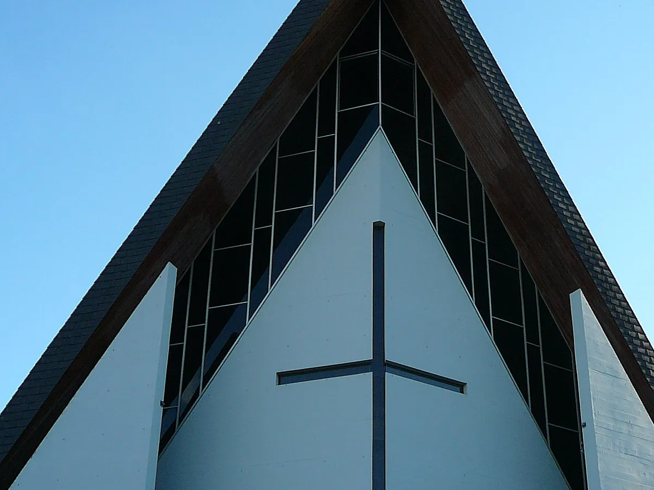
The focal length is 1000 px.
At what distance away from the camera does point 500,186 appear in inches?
659

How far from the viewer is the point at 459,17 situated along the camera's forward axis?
1627 cm

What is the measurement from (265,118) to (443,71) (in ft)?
10.7

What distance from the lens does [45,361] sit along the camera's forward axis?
14.6m

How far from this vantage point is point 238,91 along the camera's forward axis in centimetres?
1564

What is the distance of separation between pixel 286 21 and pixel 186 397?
6.23 m

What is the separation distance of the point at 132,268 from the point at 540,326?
6882 millimetres

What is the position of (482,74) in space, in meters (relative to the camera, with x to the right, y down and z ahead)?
(2.46, -2.69, 15.68)

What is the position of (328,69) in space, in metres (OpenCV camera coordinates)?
(0.03, -3.12, 17.78)

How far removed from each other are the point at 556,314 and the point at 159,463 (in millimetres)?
6800

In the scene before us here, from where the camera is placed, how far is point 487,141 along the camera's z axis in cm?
1652

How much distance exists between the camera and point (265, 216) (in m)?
16.8

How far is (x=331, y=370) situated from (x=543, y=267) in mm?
3877

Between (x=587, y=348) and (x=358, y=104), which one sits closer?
(x=587, y=348)

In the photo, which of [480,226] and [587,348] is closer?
[587,348]

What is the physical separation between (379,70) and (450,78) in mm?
1333

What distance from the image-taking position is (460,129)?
17308 mm

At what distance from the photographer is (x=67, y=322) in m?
14.9

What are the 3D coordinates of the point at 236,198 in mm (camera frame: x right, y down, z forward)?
(-1510, -783, 16933)

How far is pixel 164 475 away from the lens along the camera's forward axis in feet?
51.3

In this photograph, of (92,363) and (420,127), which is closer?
(92,363)
